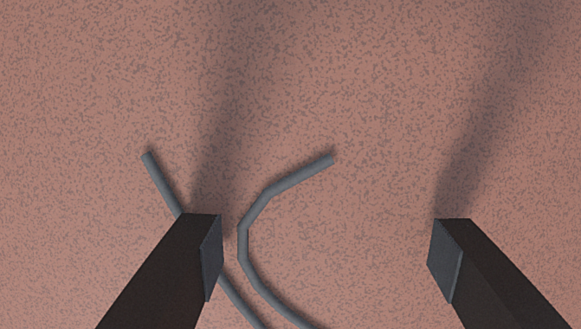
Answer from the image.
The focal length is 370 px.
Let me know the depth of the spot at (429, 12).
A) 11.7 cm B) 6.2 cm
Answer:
A
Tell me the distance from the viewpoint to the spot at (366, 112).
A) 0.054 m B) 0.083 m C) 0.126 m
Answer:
C
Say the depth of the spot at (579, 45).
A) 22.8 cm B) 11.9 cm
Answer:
B
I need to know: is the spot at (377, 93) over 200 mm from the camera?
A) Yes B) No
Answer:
B
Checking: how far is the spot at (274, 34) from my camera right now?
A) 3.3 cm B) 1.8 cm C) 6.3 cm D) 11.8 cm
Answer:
D
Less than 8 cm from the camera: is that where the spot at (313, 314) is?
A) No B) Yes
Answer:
A
